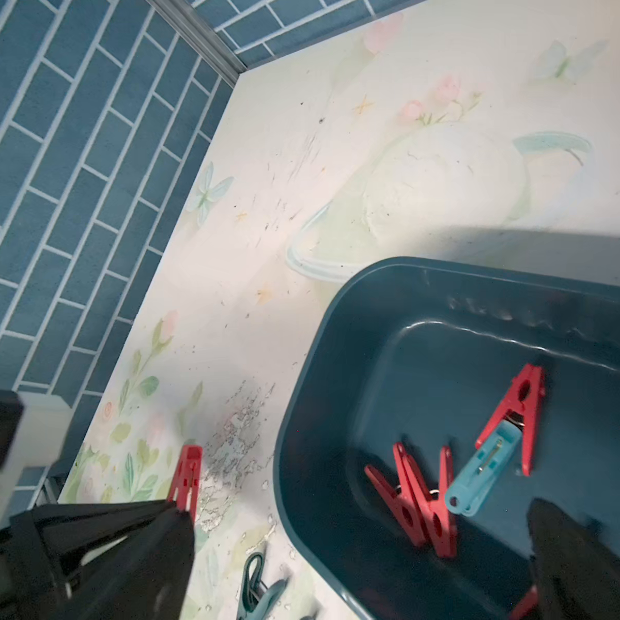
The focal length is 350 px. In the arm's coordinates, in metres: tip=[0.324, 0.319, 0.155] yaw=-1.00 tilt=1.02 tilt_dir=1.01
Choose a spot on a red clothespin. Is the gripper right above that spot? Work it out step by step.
Red clothespin: at (516, 409)
Where the gripper would land: (489, 505)
Offset right in the image: about 0.025 m
Offset up in the image: about 0.046 m
Image right, in the arm's axes = (cos(yaw), sin(yaw)) = (cos(-1.00), sin(-1.00)) = (0.540, -0.841)
Image up, in the arm's axes = (-sin(yaw), cos(yaw)) = (0.841, 0.540)
Move = offset right * image right + offset up * image up = 0.025 * (0.540, -0.841) + 0.046 * (0.841, 0.540) = (0.052, 0.004) m
Target = tip + move = (0.324, 0.319) + (0.052, 0.004) = (0.376, 0.323) m
Distance to move = sqrt(0.052^2 + 0.004^2) = 0.052 m
Lined up (within 0.02 m)? 0.052 >= 0.02, so no
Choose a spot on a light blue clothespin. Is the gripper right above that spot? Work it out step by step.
Light blue clothespin: at (471, 487)
Where the gripper would land: (489, 505)
Offset right in the image: about -0.003 m
Offset up in the image: about 0.008 m
Image right, in the arm's axes = (cos(yaw), sin(yaw)) = (cos(-1.00), sin(-1.00)) = (0.540, -0.841)
Image up, in the arm's axes = (-sin(yaw), cos(yaw)) = (0.841, 0.540)
Move = offset right * image right + offset up * image up = -0.003 * (0.540, -0.841) + 0.008 * (0.841, 0.540) = (0.005, 0.007) m
Target = tip + move = (0.324, 0.319) + (0.005, 0.007) = (0.329, 0.326) m
Distance to move = sqrt(0.005^2 + 0.007^2) = 0.009 m
Lined up (within 0.02 m)? 0.009 < 0.02, so yes
